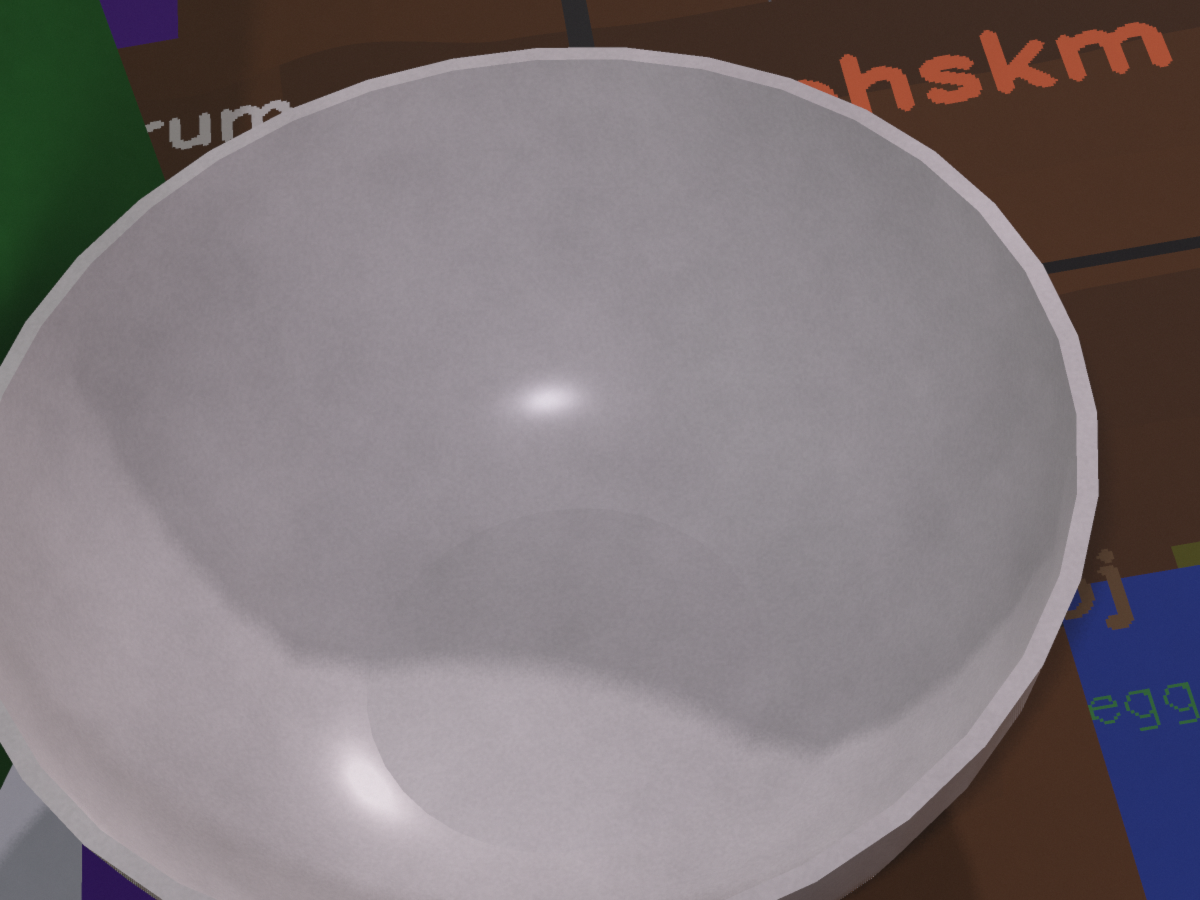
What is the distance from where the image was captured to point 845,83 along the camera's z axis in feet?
1.614

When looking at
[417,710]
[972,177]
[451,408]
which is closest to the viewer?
[417,710]

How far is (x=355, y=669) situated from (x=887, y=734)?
0.310ft

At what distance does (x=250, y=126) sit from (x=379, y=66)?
1.22 inches

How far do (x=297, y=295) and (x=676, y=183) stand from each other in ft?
0.229

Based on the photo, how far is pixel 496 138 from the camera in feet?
1.367

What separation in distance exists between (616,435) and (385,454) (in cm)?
4.2

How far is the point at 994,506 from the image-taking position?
0.377 m

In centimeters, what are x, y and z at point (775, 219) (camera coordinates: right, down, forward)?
(3.0, -4.0, 41.1)

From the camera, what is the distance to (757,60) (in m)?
0.499

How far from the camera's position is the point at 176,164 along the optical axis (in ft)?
1.639

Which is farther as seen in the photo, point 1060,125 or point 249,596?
point 1060,125

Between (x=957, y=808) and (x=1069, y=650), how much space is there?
3.6cm

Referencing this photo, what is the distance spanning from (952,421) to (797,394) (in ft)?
0.116

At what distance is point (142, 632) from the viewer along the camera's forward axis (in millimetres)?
391

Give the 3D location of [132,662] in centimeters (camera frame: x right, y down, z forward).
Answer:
(-7.6, 3.5, 38.6)

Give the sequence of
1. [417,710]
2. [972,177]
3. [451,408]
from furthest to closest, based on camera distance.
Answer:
[972,177] > [451,408] > [417,710]

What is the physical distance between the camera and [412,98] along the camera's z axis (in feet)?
1.342

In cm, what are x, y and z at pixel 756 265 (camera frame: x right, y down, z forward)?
(2.7, -3.2, 41.6)

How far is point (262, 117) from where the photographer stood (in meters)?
0.506

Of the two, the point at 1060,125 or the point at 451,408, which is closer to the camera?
the point at 451,408

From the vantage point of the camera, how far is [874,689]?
386 mm

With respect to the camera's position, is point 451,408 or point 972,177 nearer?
point 451,408
